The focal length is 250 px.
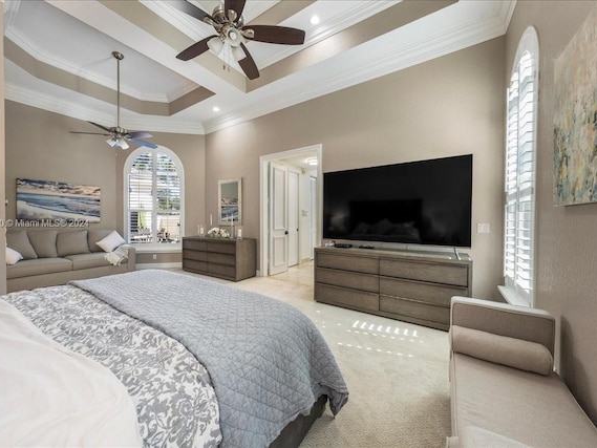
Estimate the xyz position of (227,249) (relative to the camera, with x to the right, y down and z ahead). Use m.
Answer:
(-1.37, 0.48, 4.78)

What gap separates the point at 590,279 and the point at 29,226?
266 inches

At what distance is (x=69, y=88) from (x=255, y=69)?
387 centimetres

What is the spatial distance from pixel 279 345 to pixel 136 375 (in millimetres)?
586

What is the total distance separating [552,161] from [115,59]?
18.5 feet

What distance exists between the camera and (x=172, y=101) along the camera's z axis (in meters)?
5.37

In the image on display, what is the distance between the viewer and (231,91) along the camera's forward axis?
4288 millimetres

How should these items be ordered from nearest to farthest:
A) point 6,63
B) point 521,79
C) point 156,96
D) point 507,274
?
point 521,79, point 507,274, point 6,63, point 156,96

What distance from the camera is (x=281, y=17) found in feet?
10.3

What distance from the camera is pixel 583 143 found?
1.14 metres

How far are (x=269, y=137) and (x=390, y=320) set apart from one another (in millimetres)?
3644

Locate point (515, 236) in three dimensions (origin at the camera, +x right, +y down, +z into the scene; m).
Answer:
(1.86, 0.11, 2.24)

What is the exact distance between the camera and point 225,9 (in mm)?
2067

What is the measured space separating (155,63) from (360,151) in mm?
3702

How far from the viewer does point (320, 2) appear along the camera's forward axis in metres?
2.91

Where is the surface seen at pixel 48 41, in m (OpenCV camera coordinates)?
(-3.68, -2.68, 3.62)

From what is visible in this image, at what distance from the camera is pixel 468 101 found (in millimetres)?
2969

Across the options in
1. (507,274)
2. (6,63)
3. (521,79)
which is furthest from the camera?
(6,63)

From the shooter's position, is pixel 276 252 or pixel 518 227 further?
pixel 276 252

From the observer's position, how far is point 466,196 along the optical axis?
2.79m

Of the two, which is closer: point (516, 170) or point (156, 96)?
point (516, 170)

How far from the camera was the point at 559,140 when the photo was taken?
4.58 feet

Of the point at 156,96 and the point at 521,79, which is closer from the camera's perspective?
the point at 521,79
